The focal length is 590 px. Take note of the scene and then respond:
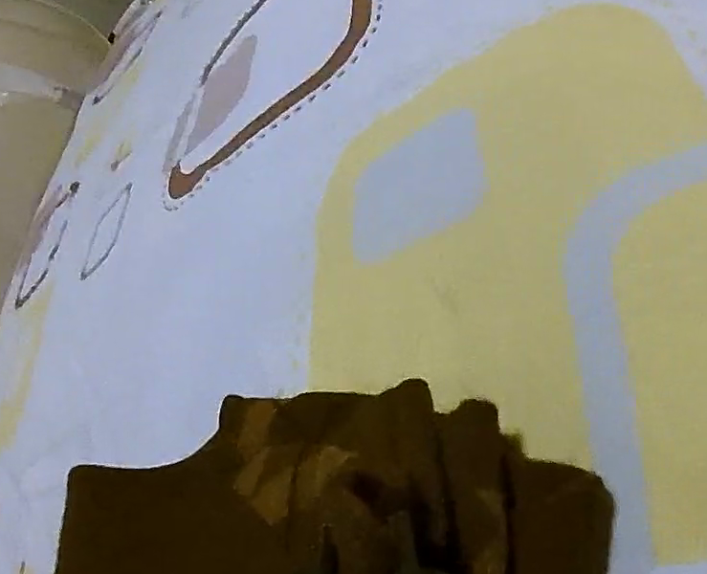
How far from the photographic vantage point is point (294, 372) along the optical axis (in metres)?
0.240

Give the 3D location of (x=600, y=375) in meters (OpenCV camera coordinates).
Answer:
(0.064, 0.021, 0.143)

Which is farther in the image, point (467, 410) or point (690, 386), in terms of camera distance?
point (467, 410)

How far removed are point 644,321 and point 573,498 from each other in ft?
0.163

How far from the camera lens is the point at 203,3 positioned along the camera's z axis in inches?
32.20

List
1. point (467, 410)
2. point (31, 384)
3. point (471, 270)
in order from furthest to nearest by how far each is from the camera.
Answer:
1. point (31, 384)
2. point (471, 270)
3. point (467, 410)

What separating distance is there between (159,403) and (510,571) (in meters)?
0.256

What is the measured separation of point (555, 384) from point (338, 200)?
5.94 inches

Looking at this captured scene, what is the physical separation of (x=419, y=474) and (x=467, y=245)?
0.289 ft

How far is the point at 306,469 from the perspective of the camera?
184 mm

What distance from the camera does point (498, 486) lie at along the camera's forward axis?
0.436ft

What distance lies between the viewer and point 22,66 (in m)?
1.312

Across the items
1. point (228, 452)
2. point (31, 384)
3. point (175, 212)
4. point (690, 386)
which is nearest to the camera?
point (690, 386)

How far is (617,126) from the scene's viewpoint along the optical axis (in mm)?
171

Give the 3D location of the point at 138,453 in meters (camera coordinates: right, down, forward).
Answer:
(-0.130, 0.096, 0.326)

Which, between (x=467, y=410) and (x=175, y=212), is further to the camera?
(x=175, y=212)

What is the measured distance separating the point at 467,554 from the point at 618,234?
97mm

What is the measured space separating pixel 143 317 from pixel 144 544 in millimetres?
220

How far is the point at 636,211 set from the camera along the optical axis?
15.5cm

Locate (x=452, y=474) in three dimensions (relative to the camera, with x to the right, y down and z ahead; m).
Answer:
(0.025, 0.046, 0.140)

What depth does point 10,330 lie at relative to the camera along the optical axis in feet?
3.027

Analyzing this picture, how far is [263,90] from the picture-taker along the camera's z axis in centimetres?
41.7

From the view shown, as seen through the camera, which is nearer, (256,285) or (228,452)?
(228,452)
